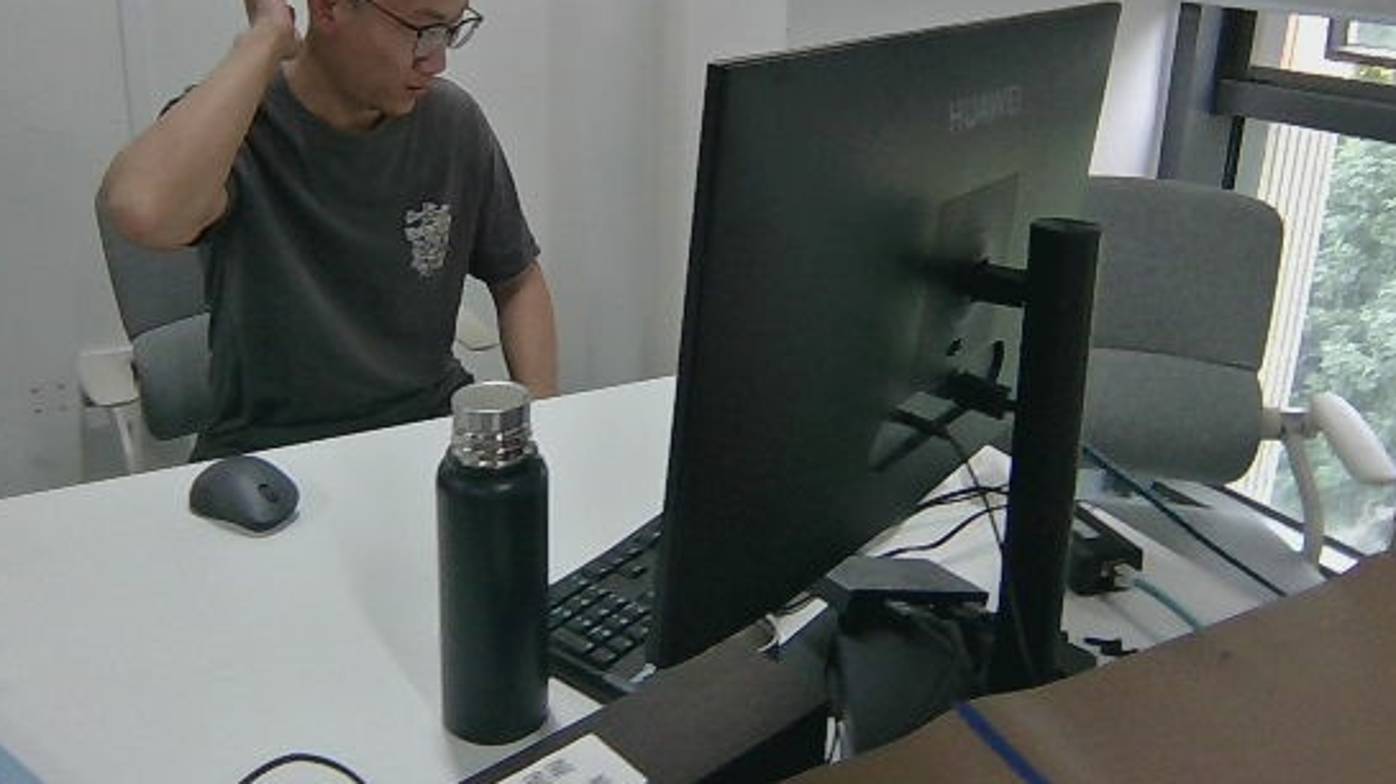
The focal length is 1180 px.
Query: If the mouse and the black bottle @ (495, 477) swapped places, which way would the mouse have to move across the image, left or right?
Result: right
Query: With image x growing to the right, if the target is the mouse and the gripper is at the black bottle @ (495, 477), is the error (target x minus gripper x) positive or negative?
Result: negative
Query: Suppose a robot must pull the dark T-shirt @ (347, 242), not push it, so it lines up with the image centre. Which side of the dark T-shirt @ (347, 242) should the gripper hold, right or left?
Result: right
